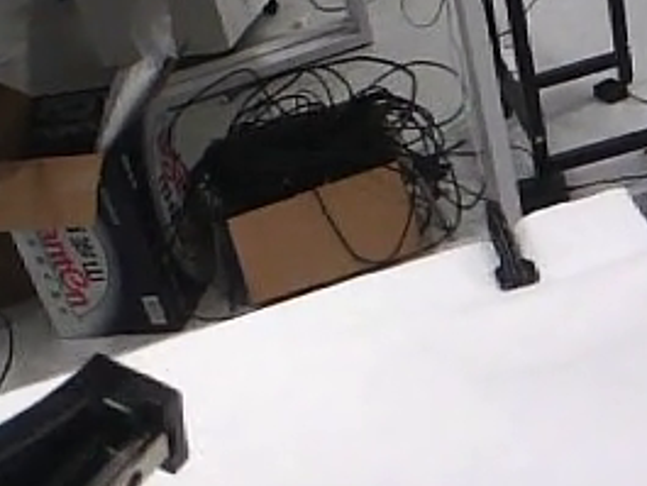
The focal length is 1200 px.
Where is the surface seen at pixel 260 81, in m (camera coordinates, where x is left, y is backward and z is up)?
(0.155, -2.945, 0.391)

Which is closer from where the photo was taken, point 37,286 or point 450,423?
point 450,423

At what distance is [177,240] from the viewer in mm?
2127

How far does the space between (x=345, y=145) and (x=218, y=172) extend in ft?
0.762

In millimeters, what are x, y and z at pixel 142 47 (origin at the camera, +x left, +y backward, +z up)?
(283, -1895, 305)

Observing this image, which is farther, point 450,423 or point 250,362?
point 250,362

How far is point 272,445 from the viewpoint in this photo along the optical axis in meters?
0.586

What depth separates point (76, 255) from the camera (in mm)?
2069

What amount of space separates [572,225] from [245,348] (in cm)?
19.6

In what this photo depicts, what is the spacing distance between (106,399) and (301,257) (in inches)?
70.99

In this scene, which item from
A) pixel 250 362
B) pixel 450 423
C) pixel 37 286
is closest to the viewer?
pixel 450 423

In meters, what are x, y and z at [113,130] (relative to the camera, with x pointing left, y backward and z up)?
(0.337, -1.927, 0.179)

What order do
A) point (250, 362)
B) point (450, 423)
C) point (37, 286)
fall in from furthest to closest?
point (37, 286) > point (250, 362) > point (450, 423)

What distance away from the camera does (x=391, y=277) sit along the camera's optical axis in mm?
684

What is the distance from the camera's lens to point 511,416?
1.831ft

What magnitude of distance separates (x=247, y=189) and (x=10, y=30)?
1630 millimetres

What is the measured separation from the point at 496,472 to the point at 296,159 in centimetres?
159.3

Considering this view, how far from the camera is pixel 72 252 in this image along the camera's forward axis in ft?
6.784

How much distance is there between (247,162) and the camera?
2136mm

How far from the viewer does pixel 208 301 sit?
85.00 inches

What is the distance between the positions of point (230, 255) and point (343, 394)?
1478 millimetres

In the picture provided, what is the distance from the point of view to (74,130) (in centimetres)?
208.5
